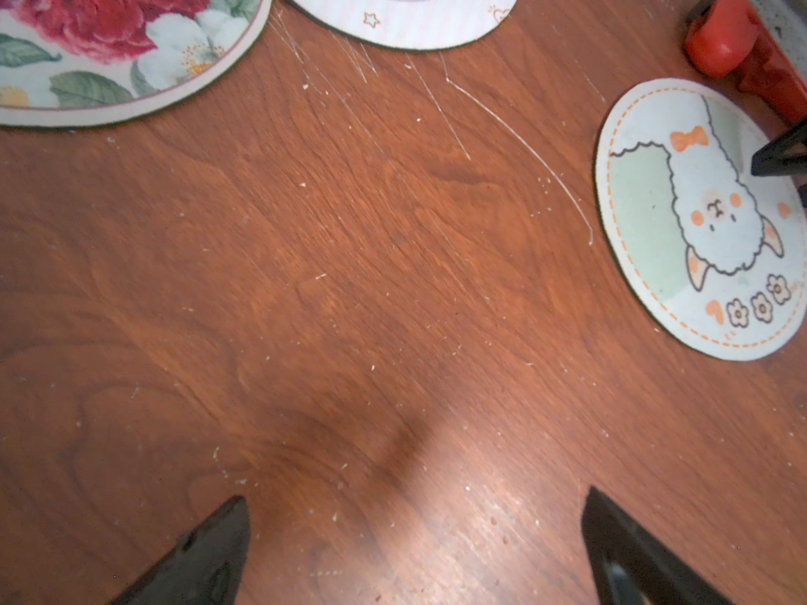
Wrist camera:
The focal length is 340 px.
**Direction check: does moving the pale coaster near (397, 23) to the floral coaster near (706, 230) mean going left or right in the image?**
right

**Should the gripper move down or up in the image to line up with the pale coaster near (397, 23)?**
up

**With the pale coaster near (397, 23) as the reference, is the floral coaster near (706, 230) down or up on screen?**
down

